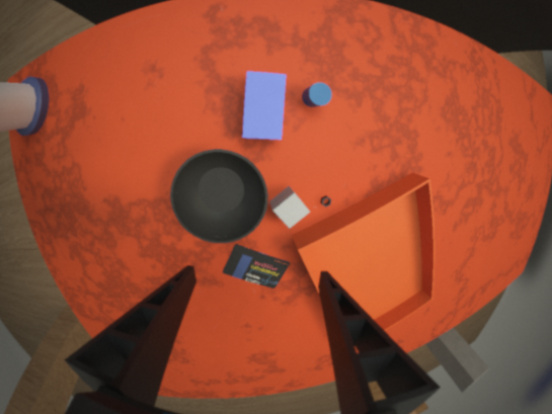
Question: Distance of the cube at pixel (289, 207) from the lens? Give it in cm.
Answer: 25.7

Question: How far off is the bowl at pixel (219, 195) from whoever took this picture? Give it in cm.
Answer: 26.9

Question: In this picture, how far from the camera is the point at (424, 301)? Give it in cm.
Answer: 38.0

